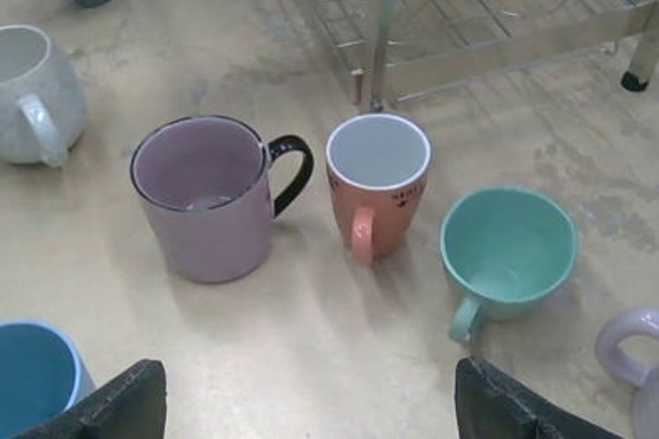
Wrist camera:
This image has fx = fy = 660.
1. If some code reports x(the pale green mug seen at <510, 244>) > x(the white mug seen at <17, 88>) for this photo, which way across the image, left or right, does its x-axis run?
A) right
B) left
A) right
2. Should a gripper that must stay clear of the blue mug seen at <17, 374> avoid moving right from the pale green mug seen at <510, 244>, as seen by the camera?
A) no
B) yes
A) no
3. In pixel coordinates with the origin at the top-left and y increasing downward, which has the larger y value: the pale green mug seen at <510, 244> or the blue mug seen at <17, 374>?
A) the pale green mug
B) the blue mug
B) the blue mug
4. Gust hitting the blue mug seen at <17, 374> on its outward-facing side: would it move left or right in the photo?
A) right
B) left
A) right
